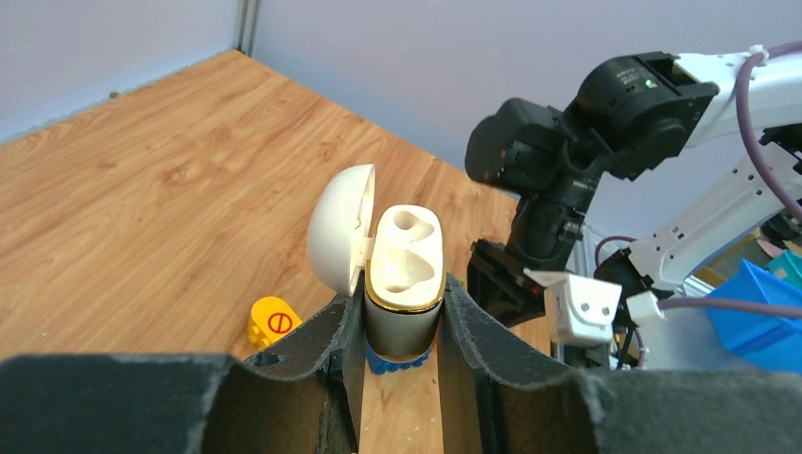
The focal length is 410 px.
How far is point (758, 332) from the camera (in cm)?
70.3
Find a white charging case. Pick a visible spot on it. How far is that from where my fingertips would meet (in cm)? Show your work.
Where the fingertips would meet: at (404, 278), depth ≈ 14.9 cm
White charging case: at (396, 251), depth ≈ 11.7 cm
Ahead = object depth - fingertip depth = 11.7 - 14.9 = -3.2 cm
Right of the fingertips ≈ -0.2 cm
Down from the fingertips ≈ -1.2 cm
Distance = sqrt(ahead^2 + right^2 + down^2) = sqrt((-3.2)^2 + (-0.2)^2 + (-1.2)^2) = 3.4 cm
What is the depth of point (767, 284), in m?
0.78
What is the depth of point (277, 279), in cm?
47.5
